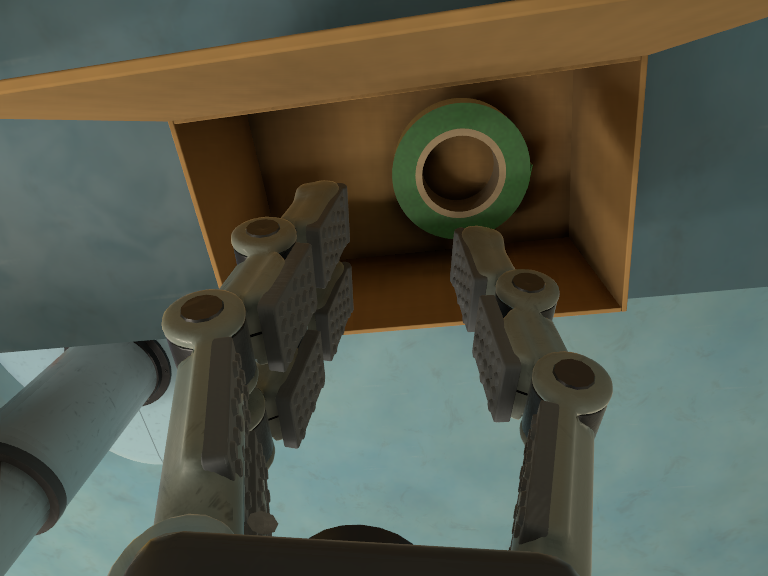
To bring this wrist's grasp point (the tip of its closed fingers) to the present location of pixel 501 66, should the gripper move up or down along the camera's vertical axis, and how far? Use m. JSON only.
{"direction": "up", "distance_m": 0.050}

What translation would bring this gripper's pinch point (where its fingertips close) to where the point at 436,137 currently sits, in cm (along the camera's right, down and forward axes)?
(1.8, -6.0, 7.8)

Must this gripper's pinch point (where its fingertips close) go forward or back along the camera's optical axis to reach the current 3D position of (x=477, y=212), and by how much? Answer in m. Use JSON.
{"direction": "forward", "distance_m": 0.092}

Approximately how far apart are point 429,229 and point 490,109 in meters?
0.060

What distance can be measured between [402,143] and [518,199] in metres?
0.059

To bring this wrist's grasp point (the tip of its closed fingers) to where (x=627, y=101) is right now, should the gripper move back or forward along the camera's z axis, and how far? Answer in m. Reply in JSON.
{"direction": "forward", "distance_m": 0.022}

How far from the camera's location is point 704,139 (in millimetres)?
237

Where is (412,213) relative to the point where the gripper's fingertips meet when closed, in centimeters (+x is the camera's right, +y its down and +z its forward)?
(0.9, -2.9, 9.4)

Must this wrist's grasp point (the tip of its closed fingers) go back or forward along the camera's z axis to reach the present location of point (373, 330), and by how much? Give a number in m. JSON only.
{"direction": "forward", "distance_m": 0.057}

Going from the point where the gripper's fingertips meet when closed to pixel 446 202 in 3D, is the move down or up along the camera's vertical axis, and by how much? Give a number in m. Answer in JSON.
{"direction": "up", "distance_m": 0.036}

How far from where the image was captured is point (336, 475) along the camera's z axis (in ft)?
4.584

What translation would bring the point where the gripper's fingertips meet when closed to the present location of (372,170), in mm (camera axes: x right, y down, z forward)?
(-10, -52, 105)

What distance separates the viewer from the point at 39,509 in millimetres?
654

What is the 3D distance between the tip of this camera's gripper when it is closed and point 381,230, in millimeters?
121

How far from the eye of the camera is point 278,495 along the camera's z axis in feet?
4.744

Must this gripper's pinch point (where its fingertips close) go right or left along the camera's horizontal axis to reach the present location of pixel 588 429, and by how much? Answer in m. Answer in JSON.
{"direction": "right", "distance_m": 0.033}

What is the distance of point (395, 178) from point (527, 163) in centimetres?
5.9

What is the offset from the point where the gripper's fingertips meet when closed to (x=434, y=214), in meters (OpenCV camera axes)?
(0.019, -0.029, 0.094)

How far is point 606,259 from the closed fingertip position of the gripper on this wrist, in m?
0.103

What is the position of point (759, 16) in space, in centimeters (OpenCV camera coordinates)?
(7.2, -5.2, 9.7)
